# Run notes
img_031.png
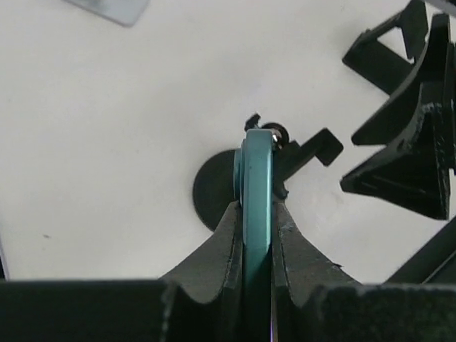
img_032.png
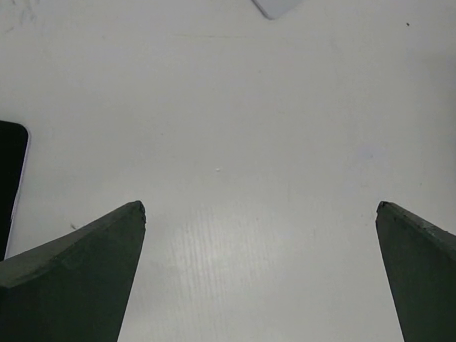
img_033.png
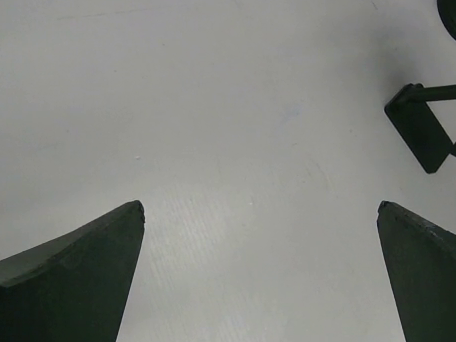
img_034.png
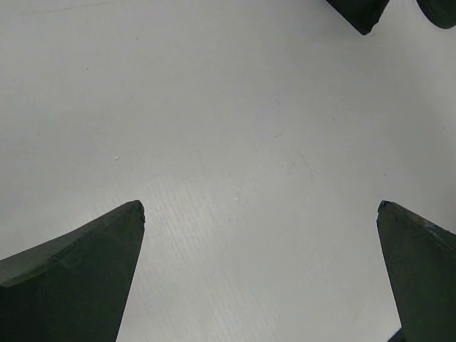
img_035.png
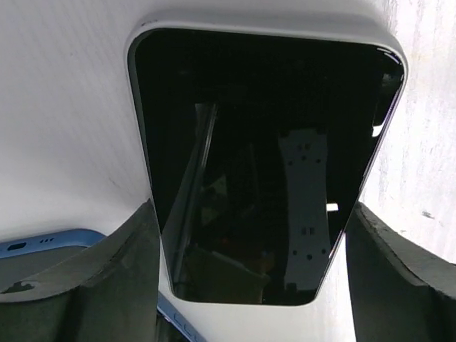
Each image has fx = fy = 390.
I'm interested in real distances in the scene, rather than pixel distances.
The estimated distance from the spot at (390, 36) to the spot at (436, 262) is 5.5 cm.
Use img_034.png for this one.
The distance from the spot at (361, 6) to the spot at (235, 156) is 28.6 cm.
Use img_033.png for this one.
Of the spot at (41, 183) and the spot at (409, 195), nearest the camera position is the spot at (41, 183).
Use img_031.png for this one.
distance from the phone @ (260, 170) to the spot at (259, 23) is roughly 51.1 cm
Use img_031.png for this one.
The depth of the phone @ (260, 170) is 10.9 cm.
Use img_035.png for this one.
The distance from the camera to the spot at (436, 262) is 8.5 cm.
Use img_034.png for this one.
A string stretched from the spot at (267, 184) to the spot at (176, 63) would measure 15.2 cm.
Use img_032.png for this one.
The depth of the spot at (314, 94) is 43.1 cm.
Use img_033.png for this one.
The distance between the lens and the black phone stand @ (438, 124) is 52.3 cm.
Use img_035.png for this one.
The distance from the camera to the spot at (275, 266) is 15.6 cm.
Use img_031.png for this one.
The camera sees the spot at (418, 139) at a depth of 21.8 cm.
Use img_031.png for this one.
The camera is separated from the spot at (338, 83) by 55.3 cm.
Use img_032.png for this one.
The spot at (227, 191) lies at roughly 38.1 cm from the camera.
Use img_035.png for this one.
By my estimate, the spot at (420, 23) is 9.2 cm from the camera.
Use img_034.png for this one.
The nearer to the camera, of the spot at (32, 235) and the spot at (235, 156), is the spot at (32, 235).
